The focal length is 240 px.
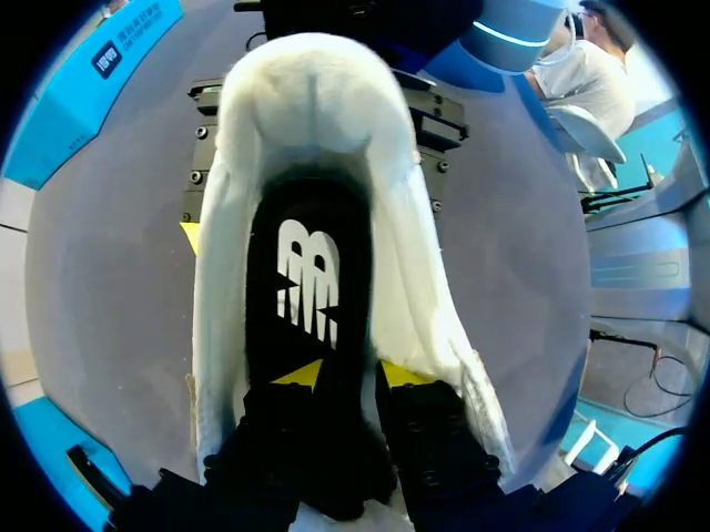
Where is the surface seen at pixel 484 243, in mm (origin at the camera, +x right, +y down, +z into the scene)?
(104, -22, 165)

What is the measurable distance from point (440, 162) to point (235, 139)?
0.087 m

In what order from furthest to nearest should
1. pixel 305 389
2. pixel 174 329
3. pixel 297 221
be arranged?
pixel 174 329
pixel 297 221
pixel 305 389

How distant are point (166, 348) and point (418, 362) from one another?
172mm

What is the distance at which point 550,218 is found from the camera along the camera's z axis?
18.1 cm

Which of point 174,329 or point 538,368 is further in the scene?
point 538,368

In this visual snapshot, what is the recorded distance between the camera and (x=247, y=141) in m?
0.060

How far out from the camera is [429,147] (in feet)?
0.312

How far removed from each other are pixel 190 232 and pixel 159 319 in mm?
106

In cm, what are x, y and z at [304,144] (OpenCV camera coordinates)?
(-1.7, -4.4, 7.1)

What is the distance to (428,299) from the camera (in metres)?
0.074

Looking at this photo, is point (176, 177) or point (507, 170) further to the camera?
point (507, 170)

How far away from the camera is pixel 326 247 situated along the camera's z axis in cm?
10.2

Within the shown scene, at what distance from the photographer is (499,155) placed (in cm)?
17.5

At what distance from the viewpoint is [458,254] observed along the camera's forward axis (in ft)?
0.527

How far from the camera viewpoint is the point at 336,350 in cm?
11.0

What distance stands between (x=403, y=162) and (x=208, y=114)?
0.088 metres

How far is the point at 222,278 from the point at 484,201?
0.191 m

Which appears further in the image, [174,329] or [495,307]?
[495,307]

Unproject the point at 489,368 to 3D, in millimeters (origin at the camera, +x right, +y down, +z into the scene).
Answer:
(114, 81, 160)

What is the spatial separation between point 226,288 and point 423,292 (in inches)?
2.60

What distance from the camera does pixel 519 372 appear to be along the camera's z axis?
164mm

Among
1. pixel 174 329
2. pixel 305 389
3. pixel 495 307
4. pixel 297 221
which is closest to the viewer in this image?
pixel 305 389
